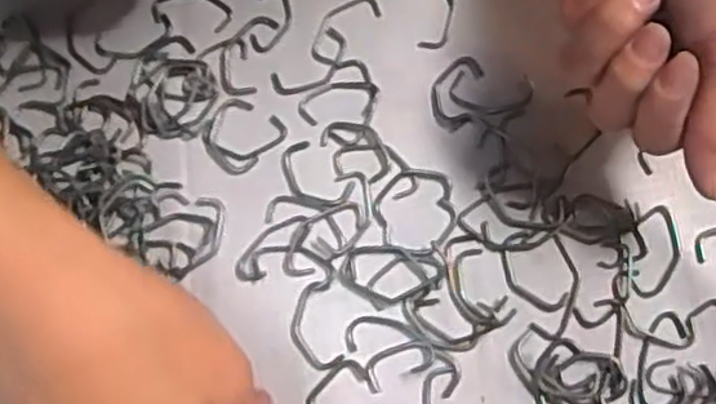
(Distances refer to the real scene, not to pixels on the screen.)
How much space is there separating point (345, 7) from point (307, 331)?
0.468ft

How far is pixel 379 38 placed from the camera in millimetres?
372

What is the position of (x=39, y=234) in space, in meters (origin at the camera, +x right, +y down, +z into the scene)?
(-0.085, 0.007, 0.254)

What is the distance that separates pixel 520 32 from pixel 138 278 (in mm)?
186

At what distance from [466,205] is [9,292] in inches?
6.59

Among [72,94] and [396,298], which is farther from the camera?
[72,94]

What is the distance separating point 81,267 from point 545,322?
0.169m

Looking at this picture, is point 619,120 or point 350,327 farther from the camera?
point 350,327

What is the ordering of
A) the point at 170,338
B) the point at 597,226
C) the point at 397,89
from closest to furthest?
1. the point at 170,338
2. the point at 597,226
3. the point at 397,89

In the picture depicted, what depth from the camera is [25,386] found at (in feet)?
0.838

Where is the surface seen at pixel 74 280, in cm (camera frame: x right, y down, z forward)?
(-7.6, 2.0, 25.5)

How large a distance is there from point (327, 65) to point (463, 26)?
0.063 m

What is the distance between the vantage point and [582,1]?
273mm

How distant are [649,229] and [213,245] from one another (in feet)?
0.597

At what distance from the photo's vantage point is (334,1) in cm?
38.0

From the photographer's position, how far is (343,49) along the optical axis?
37.5cm

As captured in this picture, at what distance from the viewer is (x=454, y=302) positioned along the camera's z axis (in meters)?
0.339

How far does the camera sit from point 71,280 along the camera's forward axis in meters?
0.254

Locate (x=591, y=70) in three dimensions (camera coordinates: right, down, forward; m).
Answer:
(0.081, -0.045, 0.275)

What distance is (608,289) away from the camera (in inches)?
12.80

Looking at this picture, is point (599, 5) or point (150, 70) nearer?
point (599, 5)

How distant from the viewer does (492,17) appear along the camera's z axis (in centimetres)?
35.9

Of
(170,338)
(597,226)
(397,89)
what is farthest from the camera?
(397,89)
